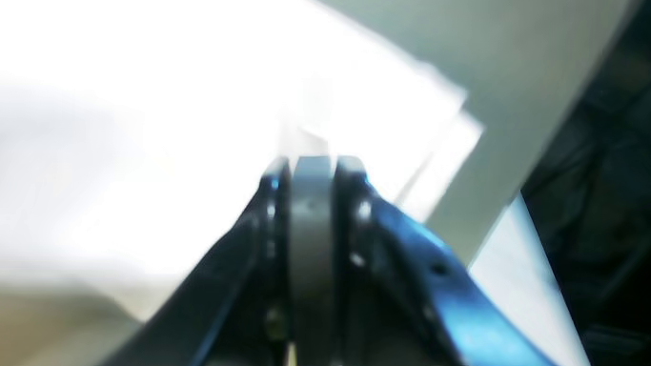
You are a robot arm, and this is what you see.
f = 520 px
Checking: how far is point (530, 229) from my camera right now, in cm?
86
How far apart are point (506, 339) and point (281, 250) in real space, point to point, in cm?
5
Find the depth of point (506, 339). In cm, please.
7
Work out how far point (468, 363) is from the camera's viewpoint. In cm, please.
6
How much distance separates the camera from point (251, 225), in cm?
10
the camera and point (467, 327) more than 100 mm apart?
no
